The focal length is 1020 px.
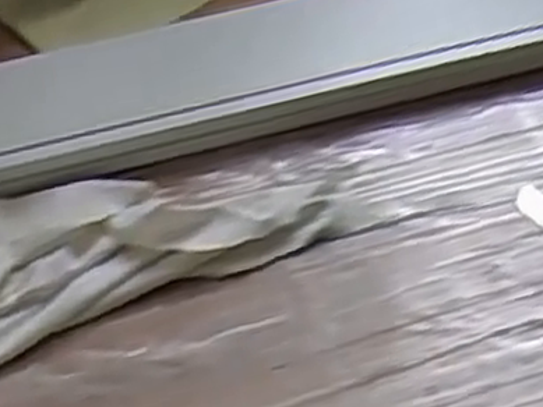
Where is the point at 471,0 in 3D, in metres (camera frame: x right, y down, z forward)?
(0.149, -0.152, 0.765)

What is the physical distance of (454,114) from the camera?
71.7cm

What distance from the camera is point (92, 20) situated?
83.3 centimetres

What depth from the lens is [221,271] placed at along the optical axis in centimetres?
61.4

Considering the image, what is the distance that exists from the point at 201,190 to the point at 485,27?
0.253 metres

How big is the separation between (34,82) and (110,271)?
7.98 inches

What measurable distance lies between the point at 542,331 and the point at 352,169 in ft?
0.539

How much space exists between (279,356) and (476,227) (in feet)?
0.501

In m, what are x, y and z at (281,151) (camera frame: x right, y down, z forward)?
(0.007, -0.035, 0.686)

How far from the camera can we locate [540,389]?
0.543 meters

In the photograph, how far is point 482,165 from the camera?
674 millimetres

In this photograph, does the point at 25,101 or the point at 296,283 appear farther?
the point at 25,101

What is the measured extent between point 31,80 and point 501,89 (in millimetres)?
342

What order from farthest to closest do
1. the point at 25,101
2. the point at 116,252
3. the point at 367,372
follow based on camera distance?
the point at 25,101, the point at 116,252, the point at 367,372

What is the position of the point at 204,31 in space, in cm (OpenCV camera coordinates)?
(-5.1, -13.1, 76.6)

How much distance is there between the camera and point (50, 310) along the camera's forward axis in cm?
59.7

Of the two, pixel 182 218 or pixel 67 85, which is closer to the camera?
pixel 182 218

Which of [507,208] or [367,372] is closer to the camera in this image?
[367,372]

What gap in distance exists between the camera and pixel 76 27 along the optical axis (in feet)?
2.716

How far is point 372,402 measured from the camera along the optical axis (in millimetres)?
544

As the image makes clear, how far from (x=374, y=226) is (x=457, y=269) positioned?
58 millimetres

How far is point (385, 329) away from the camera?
0.578 meters

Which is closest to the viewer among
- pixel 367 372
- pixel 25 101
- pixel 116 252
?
pixel 367 372
